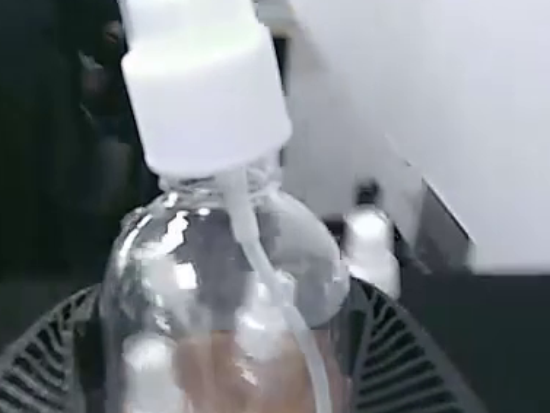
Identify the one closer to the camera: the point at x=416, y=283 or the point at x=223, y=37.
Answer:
The point at x=223, y=37.
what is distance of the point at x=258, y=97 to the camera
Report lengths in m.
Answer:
0.104m.
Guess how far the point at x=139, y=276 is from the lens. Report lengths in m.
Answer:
0.114m.
